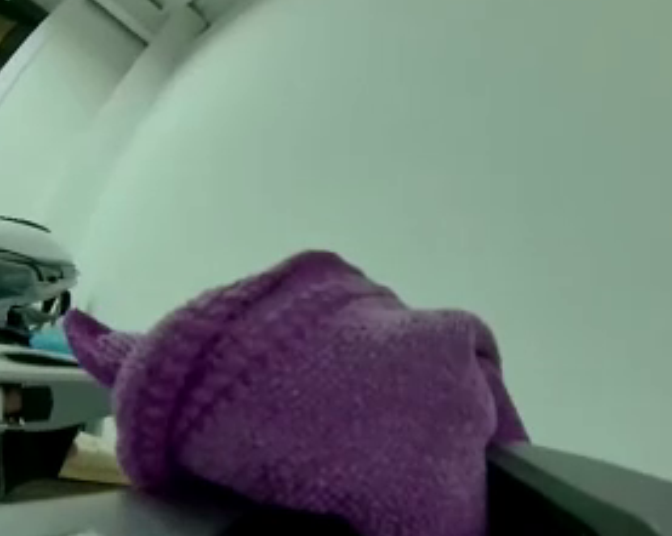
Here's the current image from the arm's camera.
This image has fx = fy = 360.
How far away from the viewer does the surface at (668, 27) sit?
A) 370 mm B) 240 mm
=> B
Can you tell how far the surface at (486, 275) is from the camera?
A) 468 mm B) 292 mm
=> B
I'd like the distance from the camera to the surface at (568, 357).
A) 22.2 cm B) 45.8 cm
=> A
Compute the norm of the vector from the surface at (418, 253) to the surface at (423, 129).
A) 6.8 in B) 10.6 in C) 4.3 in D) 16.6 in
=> A
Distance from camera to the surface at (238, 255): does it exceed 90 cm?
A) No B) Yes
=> A
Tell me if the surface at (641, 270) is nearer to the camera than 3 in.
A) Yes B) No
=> B
